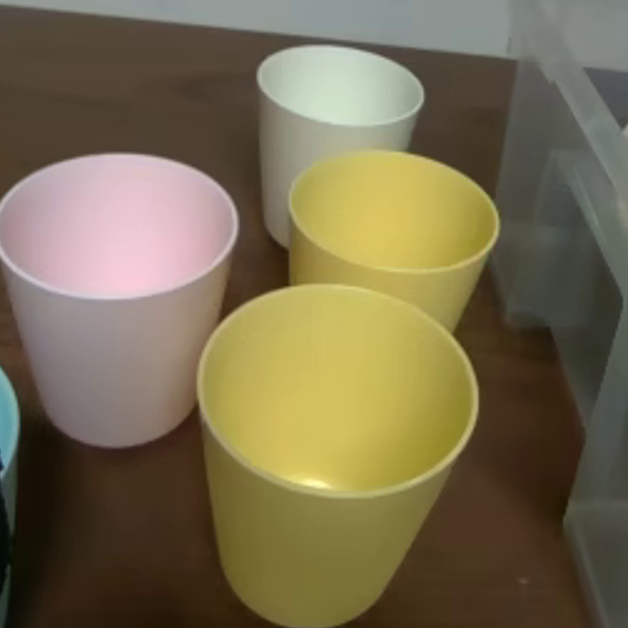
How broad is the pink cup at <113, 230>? Approximately 6.2 cm.
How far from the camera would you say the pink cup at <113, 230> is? 29.5 cm.
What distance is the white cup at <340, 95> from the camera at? The depth is 39.8 cm.
